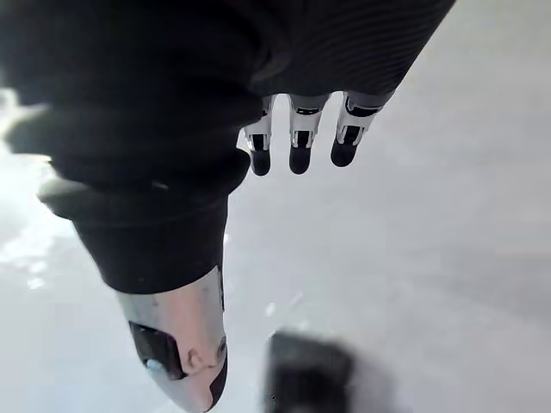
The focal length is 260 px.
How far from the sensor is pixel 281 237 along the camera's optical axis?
28.6 cm

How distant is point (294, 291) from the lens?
24.9cm

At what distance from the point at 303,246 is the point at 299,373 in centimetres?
11.4

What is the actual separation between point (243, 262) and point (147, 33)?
26.8 centimetres

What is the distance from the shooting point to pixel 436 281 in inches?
8.04

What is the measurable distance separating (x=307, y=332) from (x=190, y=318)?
0.18 metres

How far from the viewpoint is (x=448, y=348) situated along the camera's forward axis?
0.18m

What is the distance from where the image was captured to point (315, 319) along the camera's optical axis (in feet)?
0.75

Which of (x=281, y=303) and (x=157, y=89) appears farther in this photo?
(x=281, y=303)

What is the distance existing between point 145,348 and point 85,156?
0.05 m

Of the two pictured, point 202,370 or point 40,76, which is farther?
point 202,370

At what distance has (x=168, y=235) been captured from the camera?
0.184ft

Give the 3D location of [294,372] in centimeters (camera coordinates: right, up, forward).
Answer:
(2.1, -12.9, 21.4)

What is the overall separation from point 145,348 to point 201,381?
0.075 feet

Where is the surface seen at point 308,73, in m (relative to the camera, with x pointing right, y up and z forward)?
(0.009, 0.033, 0.060)

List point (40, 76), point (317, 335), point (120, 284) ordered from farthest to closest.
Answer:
point (317, 335) → point (120, 284) → point (40, 76)

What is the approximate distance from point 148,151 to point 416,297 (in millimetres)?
223

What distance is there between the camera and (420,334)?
7.55 inches

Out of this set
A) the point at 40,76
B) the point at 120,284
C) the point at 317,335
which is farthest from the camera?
the point at 317,335

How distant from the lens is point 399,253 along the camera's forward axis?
0.23m

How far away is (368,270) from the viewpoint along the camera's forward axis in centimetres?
23.0

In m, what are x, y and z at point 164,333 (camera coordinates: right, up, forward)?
(-0.026, -0.030, 0.066)

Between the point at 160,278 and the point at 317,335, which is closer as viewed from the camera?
the point at 160,278
